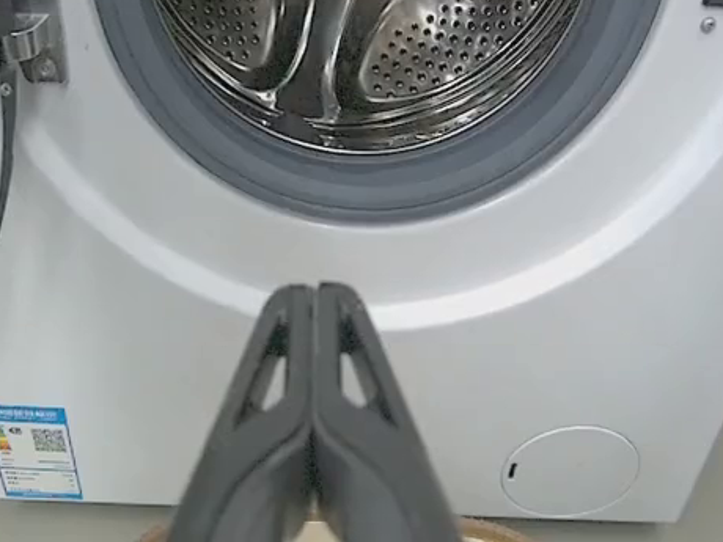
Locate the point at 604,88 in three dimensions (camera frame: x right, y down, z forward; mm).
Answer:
(149, -113, 479)

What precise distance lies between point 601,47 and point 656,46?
3.3 centimetres

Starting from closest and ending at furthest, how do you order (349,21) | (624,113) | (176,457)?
(624,113) → (176,457) → (349,21)

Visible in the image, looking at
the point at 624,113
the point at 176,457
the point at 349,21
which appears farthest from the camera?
the point at 349,21

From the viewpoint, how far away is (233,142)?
49.8cm

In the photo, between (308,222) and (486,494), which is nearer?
(308,222)

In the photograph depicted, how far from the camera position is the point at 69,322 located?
542 millimetres

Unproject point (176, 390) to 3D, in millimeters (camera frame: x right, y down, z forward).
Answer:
(-142, 92, 579)

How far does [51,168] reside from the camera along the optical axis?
1.594 ft

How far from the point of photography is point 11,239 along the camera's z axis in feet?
1.644

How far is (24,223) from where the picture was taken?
0.497 m

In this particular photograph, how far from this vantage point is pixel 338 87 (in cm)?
82.5

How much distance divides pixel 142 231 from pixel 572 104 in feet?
0.972

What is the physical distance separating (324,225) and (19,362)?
0.252 meters

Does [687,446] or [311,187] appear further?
[687,446]

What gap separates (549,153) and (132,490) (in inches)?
16.96

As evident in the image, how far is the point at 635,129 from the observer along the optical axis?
0.492m

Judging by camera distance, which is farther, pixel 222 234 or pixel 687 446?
pixel 687 446

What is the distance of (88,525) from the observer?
663mm

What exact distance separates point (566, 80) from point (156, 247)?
292mm

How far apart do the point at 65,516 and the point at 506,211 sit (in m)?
0.467

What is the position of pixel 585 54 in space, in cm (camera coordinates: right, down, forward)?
(13.6, -13.3, 47.4)

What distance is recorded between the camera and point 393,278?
54.6cm
